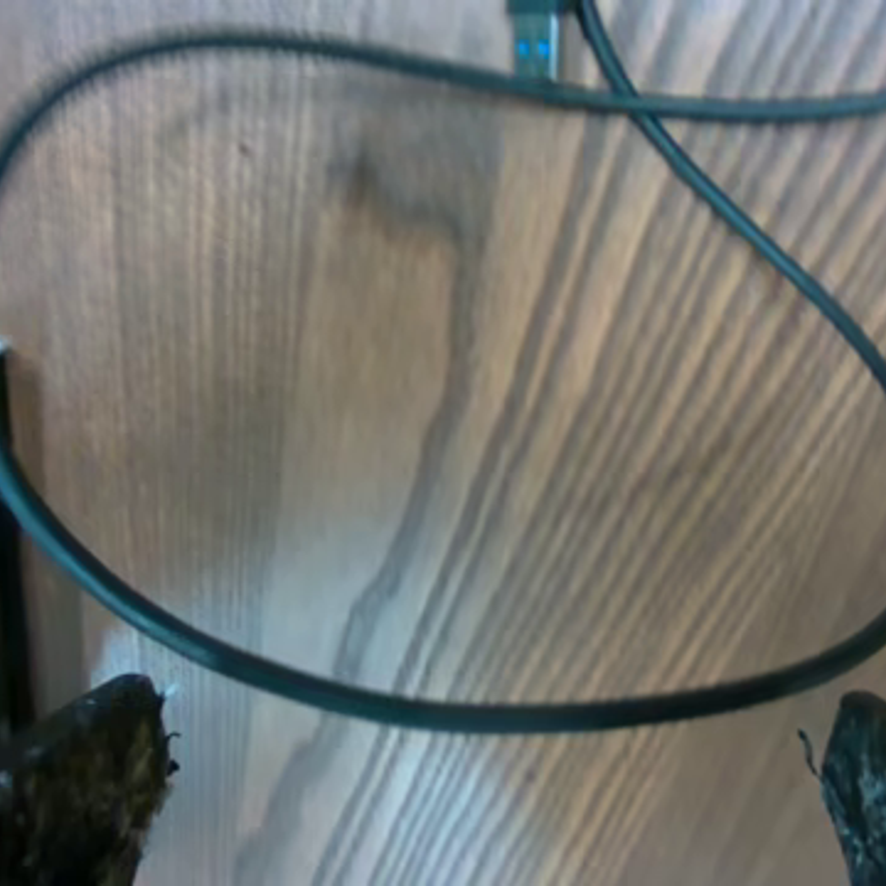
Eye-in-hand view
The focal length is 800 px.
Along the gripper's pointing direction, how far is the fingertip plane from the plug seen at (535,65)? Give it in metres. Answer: 0.133
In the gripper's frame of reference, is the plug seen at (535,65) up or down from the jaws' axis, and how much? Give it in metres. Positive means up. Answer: 0.070
